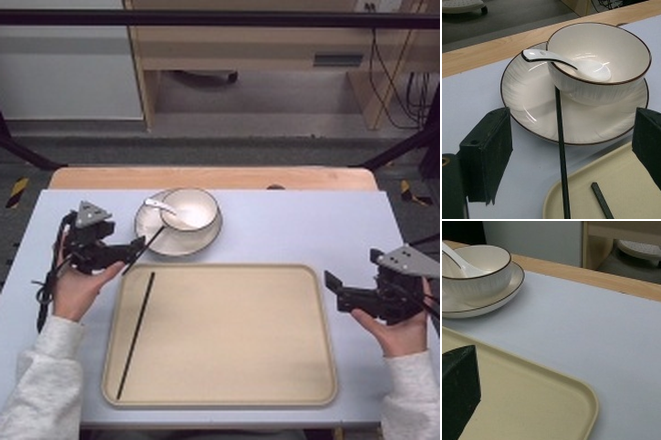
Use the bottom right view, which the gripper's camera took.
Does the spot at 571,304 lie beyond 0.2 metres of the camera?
Yes
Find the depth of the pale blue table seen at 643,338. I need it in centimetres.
That's 32.3 centimetres.
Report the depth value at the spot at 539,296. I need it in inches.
About 16.5 inches.
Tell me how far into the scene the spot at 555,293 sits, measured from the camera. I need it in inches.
The spot at 555,293 sits about 16.7 inches away.
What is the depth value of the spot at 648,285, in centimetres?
Looks like 46.7 centimetres.
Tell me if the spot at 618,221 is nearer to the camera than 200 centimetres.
Yes
